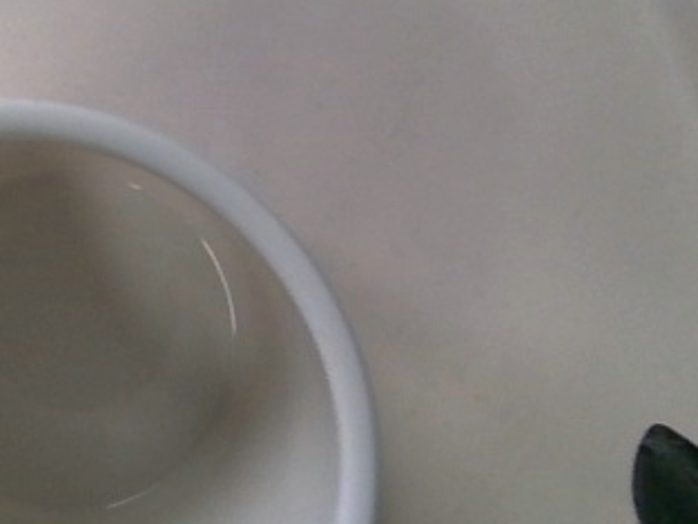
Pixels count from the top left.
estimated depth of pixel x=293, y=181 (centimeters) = 19
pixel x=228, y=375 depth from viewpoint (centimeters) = 19
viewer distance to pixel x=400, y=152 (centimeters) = 20
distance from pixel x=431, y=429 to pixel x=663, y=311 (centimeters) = 6
